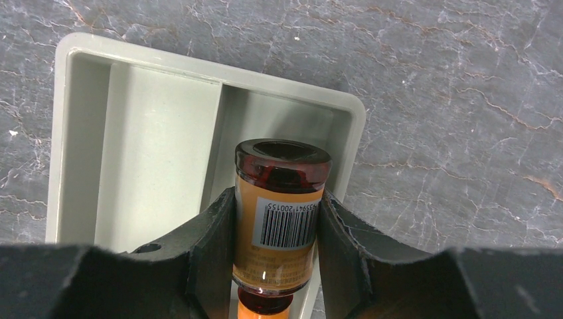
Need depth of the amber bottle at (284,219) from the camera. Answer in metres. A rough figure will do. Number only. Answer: 0.12
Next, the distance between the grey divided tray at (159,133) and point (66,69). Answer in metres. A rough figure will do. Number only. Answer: 0.05
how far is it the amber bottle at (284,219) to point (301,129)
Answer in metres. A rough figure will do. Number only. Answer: 0.07
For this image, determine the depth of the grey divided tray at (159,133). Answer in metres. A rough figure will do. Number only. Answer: 0.17
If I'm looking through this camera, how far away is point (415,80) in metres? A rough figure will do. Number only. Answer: 0.17
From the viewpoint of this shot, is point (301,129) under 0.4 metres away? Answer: Yes
